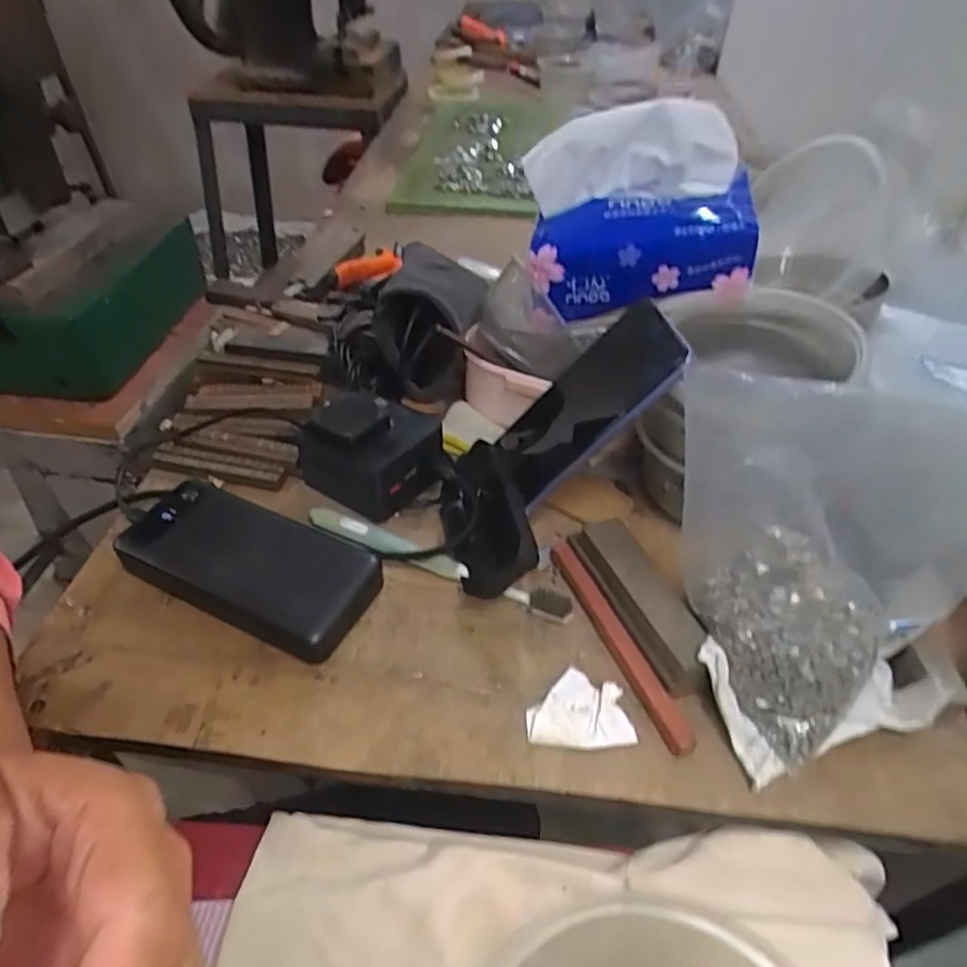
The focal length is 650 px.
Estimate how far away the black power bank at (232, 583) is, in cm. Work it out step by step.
Edges: (146, 511), (360, 618)
Actual size parallel to the image plane ≈ 14.7 cm
Size in pixels = √((360 − 146)² + (618 − 511)²) = 239 px
Distance from the camera = focal length × actual size ÷ size in pixels = 650 × 14.7 ÷ 239 = 40.0 cm
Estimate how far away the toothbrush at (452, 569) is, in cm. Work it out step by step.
Edges: (309, 515), (572, 613)
Actual size parallel to the image plane ≈ 17.6 cm
Size in pixels = √((572 − 309)² + (613 − 515)²) = 281 px
Distance from the camera = focal length × actual size ÷ size in pixels = 650 × 17.6 ÷ 281 = 40.7 cm
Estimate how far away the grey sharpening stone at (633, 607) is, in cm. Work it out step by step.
Edges: (590, 524), (701, 689)
Actual size parallel to the image plane ≈ 11.5 cm
Size in pixels = √((701 − 590)² + (689 − 524)²) = 199 px
Distance from the camera = focal length × actual size ÷ size in pixels = 650 × 11.5 ÷ 199 = 37.6 cm
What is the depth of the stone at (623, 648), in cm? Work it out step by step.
Edges: (558, 541), (689, 753)
Actual size parallel to the image plane ≈ 14.3 cm
Size in pixels = √((689 − 558)² + (753 − 541)²) = 249 px
Distance from the camera = focal length × actual size ÷ size in pixels = 650 × 14.3 ÷ 249 = 37.3 cm
